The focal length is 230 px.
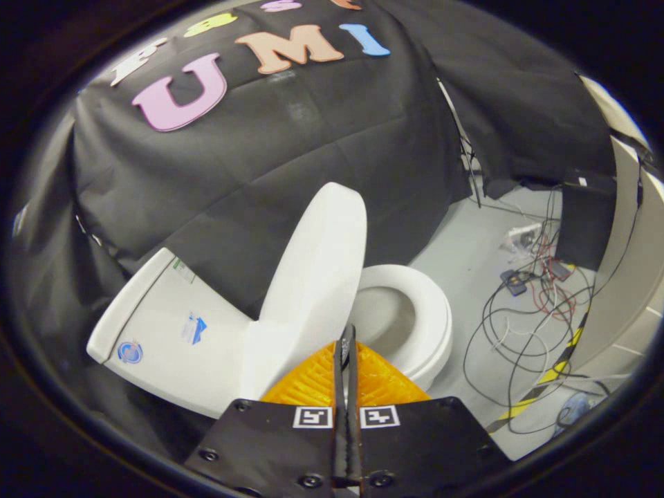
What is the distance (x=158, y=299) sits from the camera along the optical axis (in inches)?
13.05

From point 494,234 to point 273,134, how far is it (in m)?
1.040

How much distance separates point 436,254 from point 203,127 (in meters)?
1.080

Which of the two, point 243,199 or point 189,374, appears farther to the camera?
point 243,199

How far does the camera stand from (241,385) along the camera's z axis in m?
0.365

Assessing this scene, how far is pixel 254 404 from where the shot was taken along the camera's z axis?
0.207 feet

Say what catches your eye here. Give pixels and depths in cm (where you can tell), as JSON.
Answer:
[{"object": "black box", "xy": [586, 221]}, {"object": "curved pale wall", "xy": [634, 277]}, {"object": "white seat", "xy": [427, 315]}, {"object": "tank", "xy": [167, 332], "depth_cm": 30.6}]

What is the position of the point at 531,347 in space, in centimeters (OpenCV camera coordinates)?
(55.6, 31.5, 38.7)

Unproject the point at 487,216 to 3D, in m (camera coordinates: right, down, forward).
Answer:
(0.848, -0.215, 1.022)

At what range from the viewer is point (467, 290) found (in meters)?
0.702

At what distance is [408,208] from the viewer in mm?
881

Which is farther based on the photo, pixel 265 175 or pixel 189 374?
pixel 265 175

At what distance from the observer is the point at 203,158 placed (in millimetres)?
537

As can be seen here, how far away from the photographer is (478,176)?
1148mm

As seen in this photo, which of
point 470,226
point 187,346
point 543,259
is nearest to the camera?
point 187,346

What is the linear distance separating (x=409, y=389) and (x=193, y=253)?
72.8 centimetres

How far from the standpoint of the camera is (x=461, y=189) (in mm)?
1089

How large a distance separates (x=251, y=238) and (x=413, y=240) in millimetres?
678
